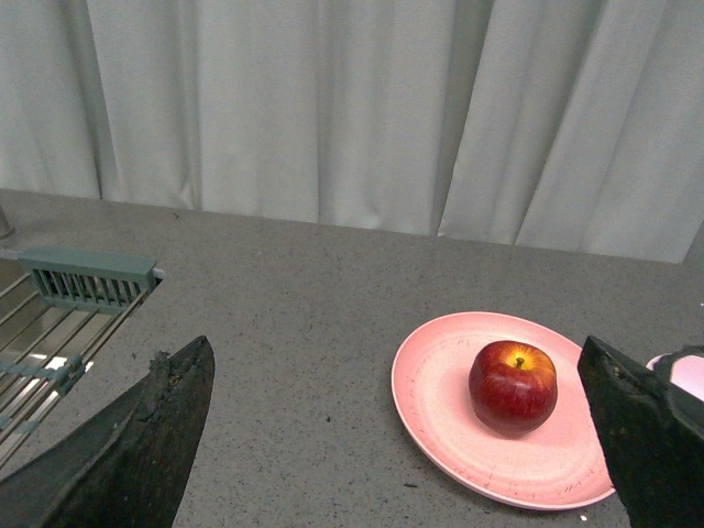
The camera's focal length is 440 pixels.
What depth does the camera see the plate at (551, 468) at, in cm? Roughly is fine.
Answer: 38
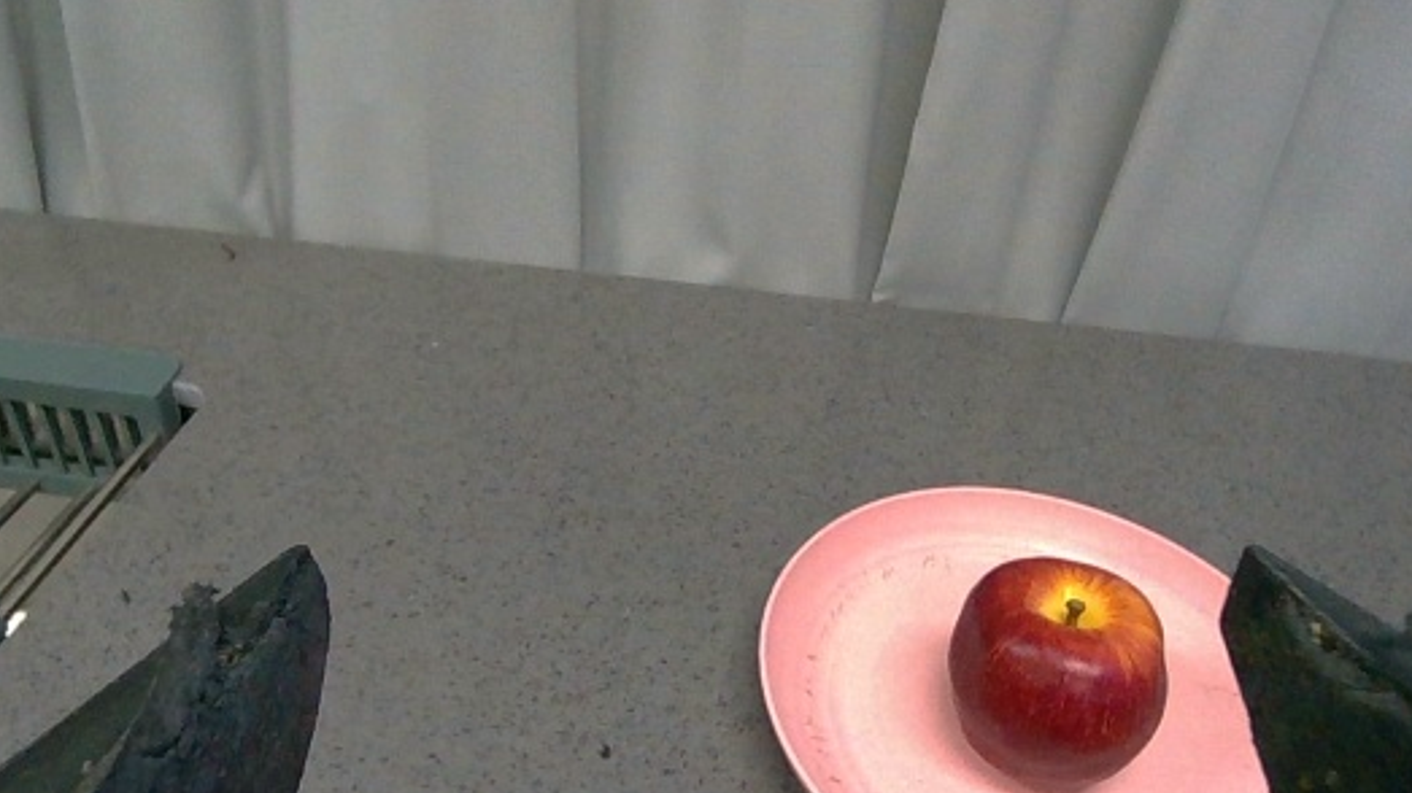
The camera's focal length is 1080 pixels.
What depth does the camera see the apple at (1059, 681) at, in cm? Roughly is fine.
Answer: 37
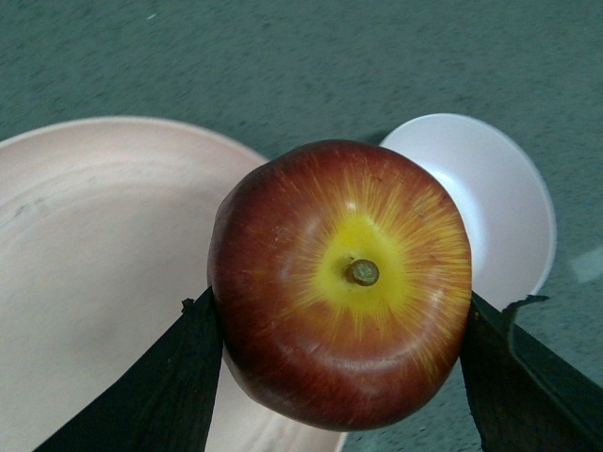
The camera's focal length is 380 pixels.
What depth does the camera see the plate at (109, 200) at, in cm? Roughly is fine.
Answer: 20
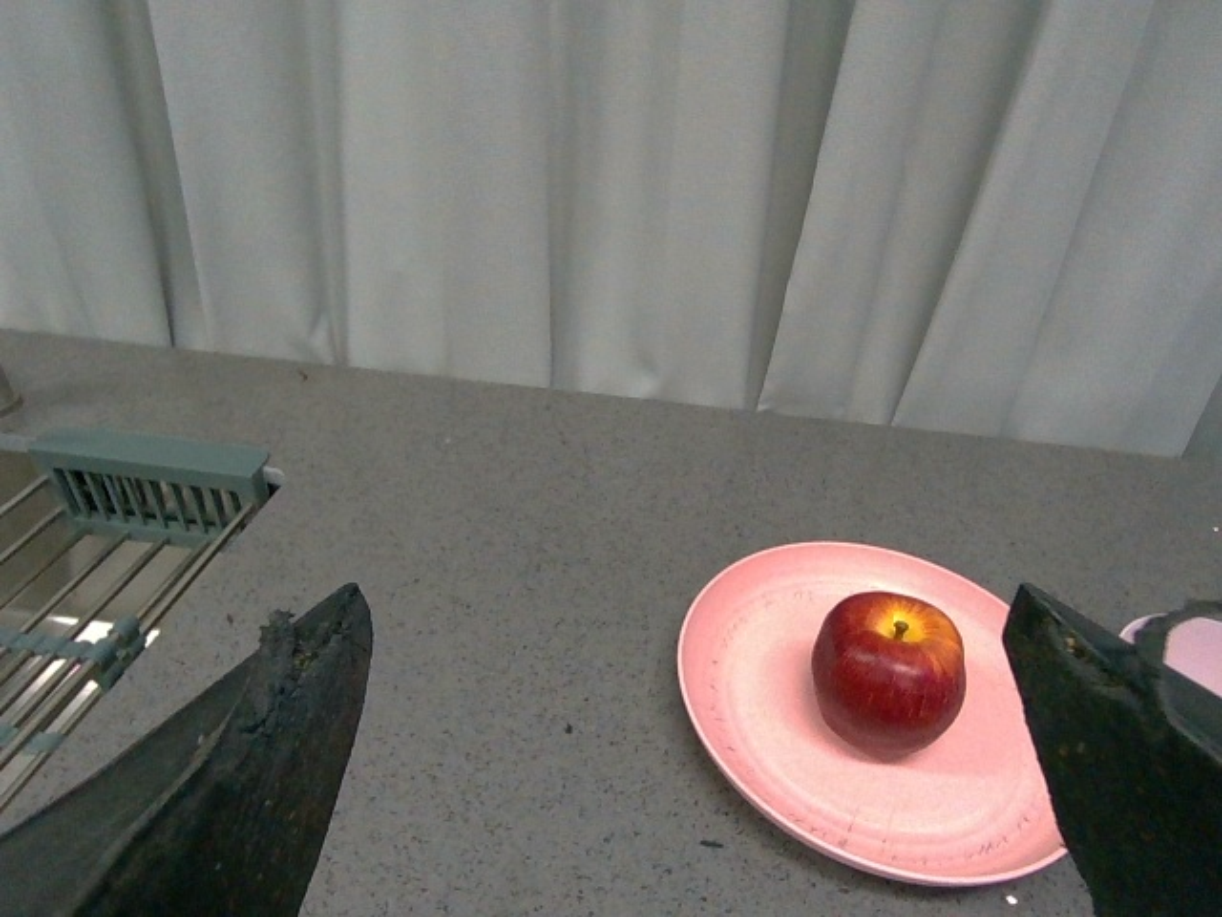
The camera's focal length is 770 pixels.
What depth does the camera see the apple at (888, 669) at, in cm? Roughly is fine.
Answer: 37
